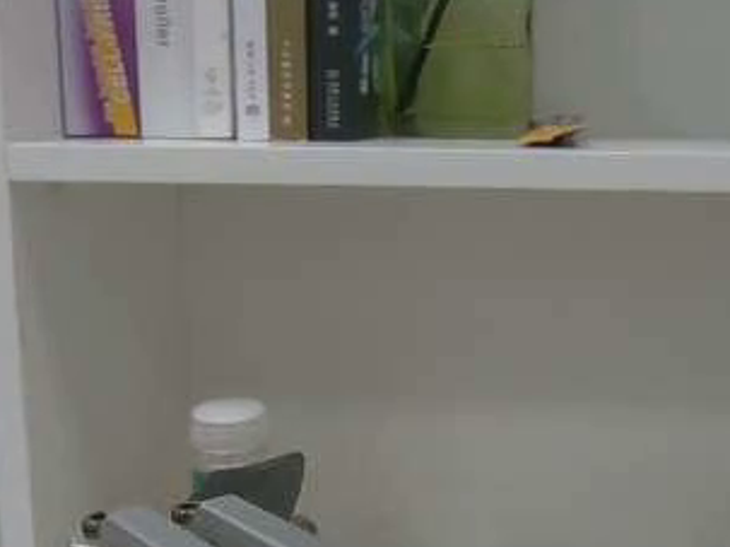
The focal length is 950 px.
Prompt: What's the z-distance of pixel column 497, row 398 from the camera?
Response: 70.8 cm.

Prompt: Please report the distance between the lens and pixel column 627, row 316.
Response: 68.1 cm.

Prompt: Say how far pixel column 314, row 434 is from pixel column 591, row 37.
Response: 35.9 cm.

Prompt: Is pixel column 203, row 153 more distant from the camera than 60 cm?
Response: No.

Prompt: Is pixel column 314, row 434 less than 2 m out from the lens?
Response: Yes.

